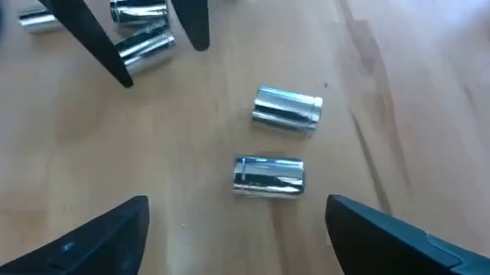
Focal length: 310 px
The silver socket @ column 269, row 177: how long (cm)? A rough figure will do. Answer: 3 cm.
